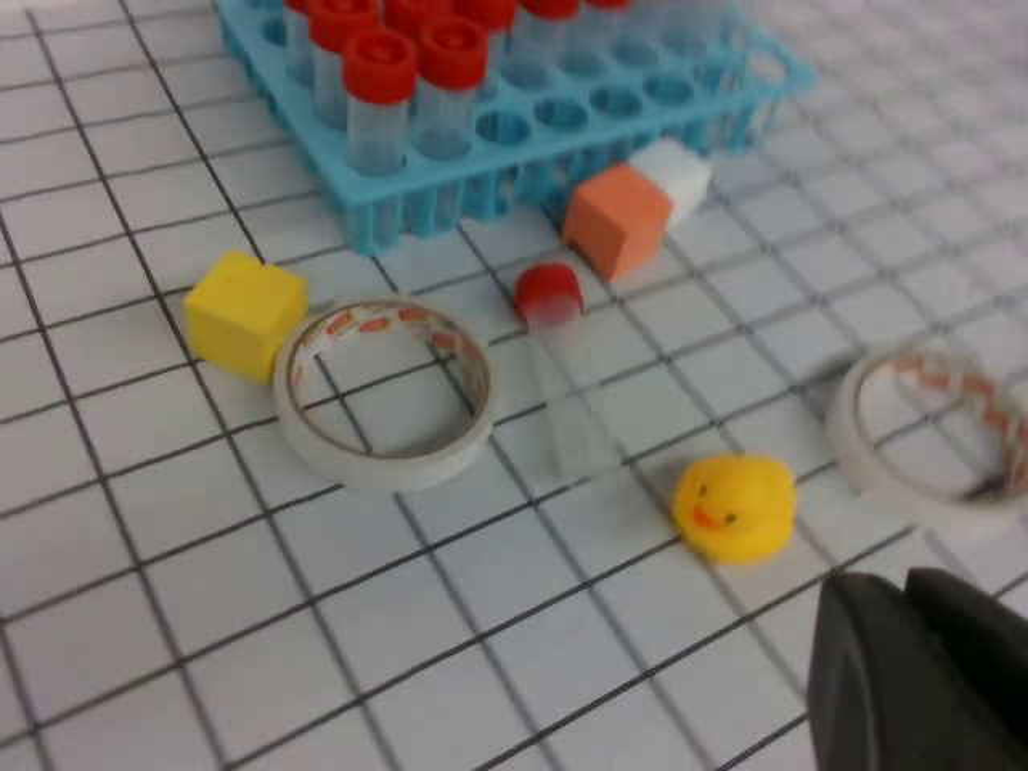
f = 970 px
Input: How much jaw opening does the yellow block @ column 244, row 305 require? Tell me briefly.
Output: Best guess: 4.0 centimetres.
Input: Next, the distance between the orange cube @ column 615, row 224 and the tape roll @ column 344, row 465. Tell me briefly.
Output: Straight line: 17.0 centimetres.
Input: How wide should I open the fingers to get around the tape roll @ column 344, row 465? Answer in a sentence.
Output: I'd say 8.8 centimetres.
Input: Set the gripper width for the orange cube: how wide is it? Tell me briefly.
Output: Looks like 4.9 centimetres.
